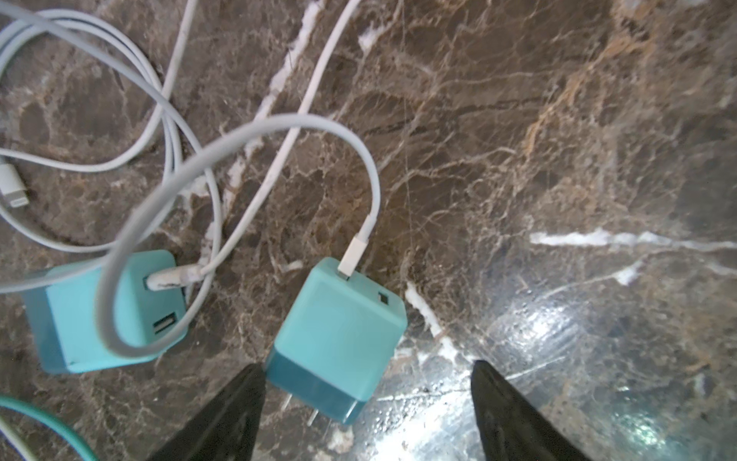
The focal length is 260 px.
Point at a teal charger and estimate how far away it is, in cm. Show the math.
Position in the image: (344, 327)
Edges: (288, 314), (386, 367)
Span in the image = √((386 - 288)² + (367 - 314)²) = 111 px
Physical span ≈ 4.0 cm
Depth = focal length × physical span / span in the image = 260 × 4.0 / 111 = 9.4 cm
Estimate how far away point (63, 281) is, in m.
0.098
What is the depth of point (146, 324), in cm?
10.3
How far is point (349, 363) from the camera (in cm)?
9.3
